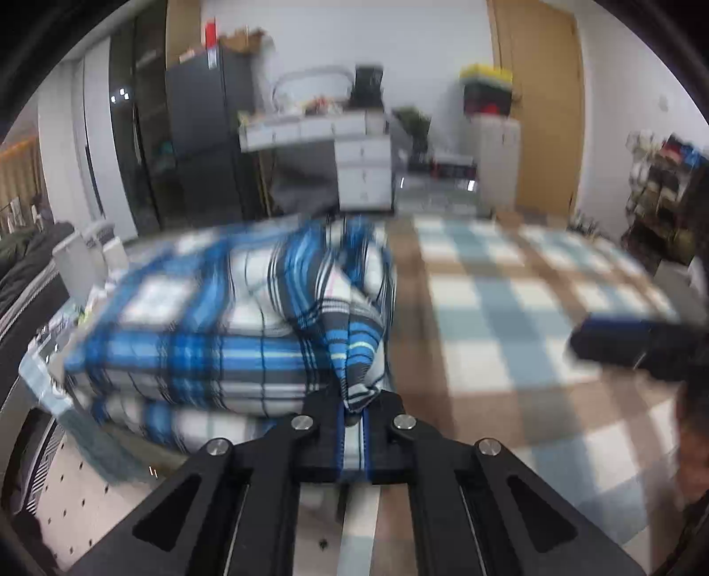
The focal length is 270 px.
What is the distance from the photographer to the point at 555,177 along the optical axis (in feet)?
4.966

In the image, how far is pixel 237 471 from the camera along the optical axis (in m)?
0.060

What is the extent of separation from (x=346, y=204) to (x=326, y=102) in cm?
63.8

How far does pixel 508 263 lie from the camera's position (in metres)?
0.352

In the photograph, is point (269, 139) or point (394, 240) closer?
point (394, 240)

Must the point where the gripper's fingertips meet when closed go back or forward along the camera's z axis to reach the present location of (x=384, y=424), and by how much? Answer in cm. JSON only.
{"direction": "back", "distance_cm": 4.8}

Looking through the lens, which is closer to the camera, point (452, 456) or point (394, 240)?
point (452, 456)

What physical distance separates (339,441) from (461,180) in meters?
1.347

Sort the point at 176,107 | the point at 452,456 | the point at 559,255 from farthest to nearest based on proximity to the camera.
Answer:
the point at 176,107
the point at 559,255
the point at 452,456

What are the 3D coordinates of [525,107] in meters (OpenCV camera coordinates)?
(1.178, -1.343, 1.255)

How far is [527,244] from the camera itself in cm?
41.0

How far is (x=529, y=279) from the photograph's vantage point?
0.316 m

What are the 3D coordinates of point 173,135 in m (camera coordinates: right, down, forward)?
(-1.154, -1.060, 1.224)

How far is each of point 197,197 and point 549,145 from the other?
8.157ft

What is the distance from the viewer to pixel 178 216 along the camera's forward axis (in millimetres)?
1572

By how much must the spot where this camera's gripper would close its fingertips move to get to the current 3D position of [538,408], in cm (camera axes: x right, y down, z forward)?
(14.5, 5.0, 4.0)

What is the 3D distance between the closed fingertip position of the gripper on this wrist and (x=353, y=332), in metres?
0.039

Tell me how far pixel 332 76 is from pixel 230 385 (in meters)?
1.881

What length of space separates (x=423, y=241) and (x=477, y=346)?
0.220m

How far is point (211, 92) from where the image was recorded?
1.080 metres

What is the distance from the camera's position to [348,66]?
4.099 feet

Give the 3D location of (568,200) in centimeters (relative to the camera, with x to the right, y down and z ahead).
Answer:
(170.5, -80.9, 159.2)

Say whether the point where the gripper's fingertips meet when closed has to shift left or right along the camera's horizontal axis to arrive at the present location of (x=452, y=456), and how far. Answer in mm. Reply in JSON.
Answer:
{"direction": "right", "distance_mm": 28}

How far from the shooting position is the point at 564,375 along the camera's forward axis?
0.626ft

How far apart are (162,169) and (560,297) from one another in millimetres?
2112

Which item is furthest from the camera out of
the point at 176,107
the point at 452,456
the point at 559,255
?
the point at 176,107
